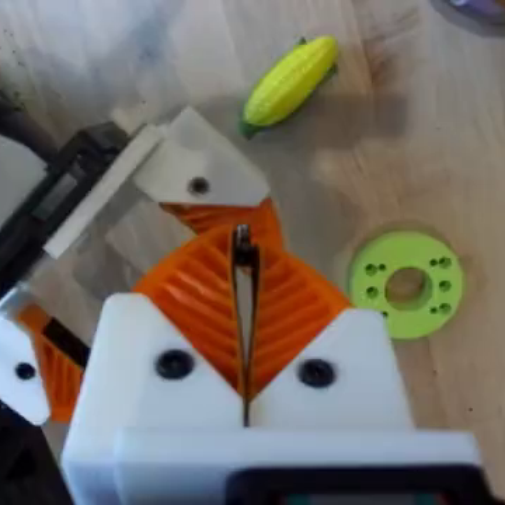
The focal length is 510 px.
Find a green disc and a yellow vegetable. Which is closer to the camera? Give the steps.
Green disc: at (399, 251), depth: about 40.2 cm
Yellow vegetable: at (305, 65), depth: about 36.1 cm
Compare the depths: 36.1 < 40.2
Answer: yellow vegetable
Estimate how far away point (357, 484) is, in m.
0.102
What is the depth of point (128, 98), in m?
0.398
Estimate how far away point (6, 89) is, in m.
0.399
